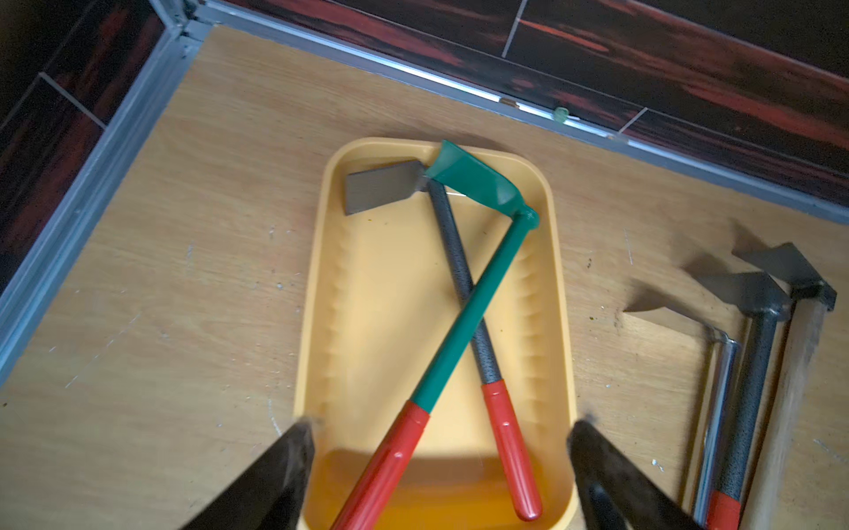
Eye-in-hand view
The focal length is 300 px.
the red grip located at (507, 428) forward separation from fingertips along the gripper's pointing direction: 4.8 inches
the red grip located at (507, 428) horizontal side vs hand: right
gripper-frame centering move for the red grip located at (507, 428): right by 2.7 inches and down by 6.3 inches
